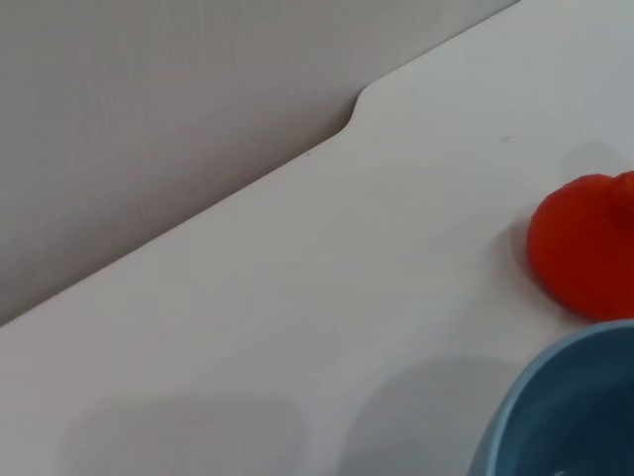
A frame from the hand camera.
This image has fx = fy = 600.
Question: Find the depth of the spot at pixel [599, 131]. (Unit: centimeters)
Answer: 43.7 centimeters

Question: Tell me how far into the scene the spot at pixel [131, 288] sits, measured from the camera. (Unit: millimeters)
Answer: 327 millimeters

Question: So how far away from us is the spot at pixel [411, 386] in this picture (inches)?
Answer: 11.9 inches

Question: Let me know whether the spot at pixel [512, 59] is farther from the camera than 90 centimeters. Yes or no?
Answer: no

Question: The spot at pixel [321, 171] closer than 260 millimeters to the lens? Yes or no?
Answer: no

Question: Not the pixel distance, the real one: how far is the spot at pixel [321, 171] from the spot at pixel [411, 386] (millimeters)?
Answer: 156 millimeters

